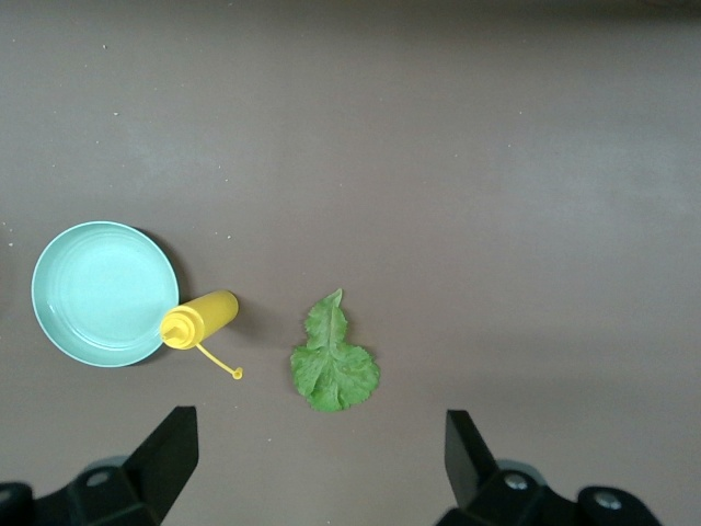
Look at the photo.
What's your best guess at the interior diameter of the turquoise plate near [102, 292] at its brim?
7.3 in

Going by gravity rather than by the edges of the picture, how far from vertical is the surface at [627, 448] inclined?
90°

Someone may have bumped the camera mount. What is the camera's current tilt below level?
85°

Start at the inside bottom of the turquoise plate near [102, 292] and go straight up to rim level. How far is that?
0.7 in

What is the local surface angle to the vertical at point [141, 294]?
87°

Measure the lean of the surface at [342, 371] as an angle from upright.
81°

